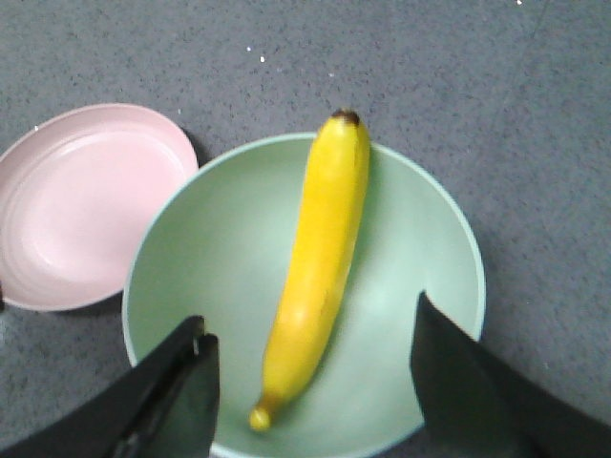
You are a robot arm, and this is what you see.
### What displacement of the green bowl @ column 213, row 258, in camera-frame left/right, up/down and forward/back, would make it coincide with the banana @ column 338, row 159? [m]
right by 0.083, up by 0.061, back by 0.059

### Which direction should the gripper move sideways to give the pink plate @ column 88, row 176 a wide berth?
right

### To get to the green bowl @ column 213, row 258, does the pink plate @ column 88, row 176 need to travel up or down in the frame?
down

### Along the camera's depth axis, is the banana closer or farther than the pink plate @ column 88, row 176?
closer

